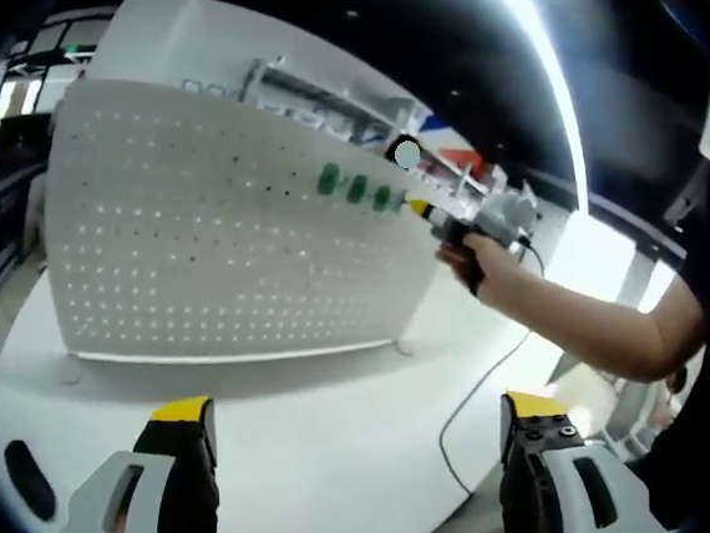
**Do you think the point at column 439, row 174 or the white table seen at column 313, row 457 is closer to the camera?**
The white table seen at column 313, row 457

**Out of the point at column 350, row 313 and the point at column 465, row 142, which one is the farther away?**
The point at column 465, row 142

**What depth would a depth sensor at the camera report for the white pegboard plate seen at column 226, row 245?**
30.1cm

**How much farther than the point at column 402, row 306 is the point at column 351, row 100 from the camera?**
156.5cm

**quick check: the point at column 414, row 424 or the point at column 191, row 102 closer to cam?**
The point at column 191, row 102

